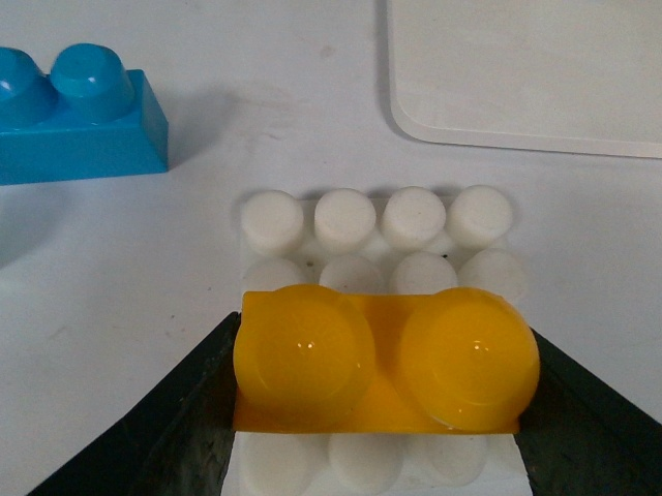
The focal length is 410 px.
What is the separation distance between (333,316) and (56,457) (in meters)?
0.145

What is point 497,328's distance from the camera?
0.077m

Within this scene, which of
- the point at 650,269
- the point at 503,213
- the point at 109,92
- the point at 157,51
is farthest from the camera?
the point at 157,51

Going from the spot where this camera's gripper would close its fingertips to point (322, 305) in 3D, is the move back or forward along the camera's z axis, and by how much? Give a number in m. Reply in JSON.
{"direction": "back", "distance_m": 0.024}

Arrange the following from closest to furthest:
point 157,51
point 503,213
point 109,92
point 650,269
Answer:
point 109,92
point 503,213
point 650,269
point 157,51

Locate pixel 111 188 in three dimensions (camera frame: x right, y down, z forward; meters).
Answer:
(-0.107, -0.032, 0.201)

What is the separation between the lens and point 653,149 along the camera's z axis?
224mm

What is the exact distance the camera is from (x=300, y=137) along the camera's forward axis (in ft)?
0.733

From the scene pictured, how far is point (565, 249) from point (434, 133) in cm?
9.0

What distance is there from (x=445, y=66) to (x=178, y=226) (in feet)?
0.544

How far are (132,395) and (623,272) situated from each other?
240mm

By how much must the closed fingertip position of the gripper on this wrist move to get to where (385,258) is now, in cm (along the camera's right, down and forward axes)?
(1.5, -1.6, 8.8)

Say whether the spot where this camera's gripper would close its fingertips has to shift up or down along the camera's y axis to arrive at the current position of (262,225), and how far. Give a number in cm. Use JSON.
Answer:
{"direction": "up", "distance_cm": 3.0}

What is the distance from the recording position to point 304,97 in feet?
0.769

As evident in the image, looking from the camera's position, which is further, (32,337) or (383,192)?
(383,192)

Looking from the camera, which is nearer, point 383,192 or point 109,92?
point 109,92

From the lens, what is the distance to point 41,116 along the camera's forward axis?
0.165 metres

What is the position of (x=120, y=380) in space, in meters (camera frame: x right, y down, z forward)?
(-0.086, 0.052, 0.168)

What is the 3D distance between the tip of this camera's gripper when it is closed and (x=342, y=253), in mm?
85

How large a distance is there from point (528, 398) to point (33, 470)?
17.3cm

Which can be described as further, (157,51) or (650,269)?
(157,51)

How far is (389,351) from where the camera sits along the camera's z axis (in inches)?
3.49

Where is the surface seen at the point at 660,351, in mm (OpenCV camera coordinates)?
(159, 47, 196)

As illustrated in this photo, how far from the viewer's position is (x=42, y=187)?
198 mm

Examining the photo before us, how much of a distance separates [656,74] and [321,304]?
0.272 m

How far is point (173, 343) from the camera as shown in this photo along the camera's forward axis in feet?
0.578

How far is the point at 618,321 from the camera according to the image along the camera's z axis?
20.0cm
